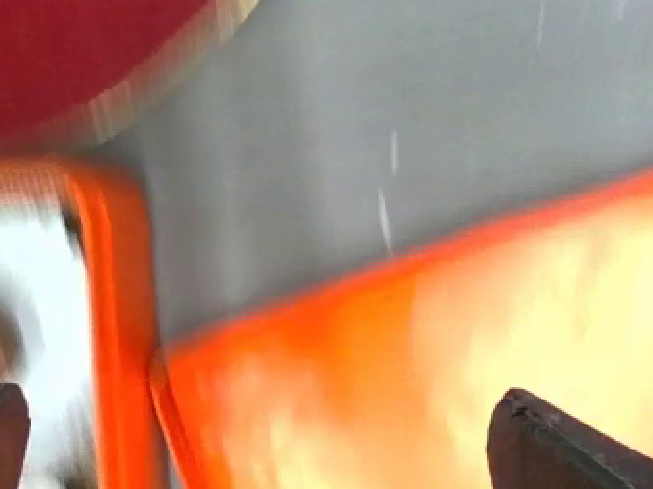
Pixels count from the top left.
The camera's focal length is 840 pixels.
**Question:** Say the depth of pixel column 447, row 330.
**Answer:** 29.1cm

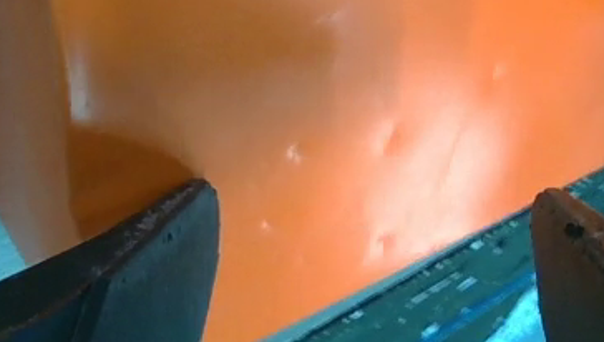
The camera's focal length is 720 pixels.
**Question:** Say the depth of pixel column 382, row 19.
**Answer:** 15.1cm

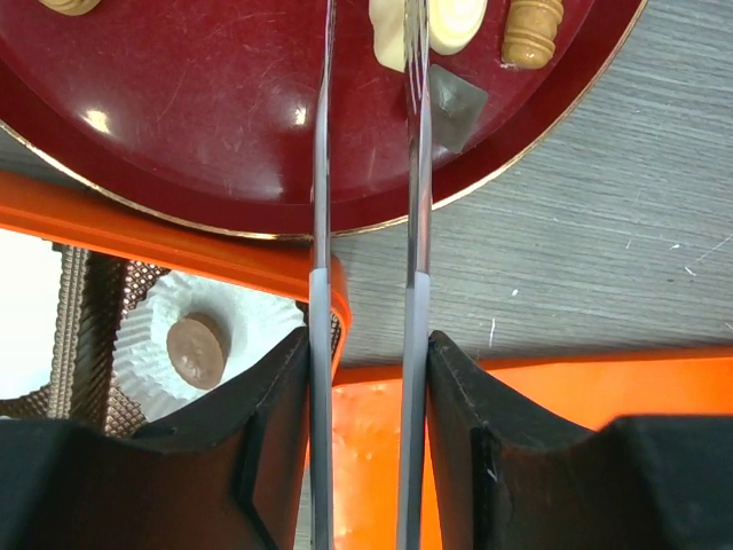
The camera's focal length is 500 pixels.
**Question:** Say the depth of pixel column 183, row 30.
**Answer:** 20.3cm

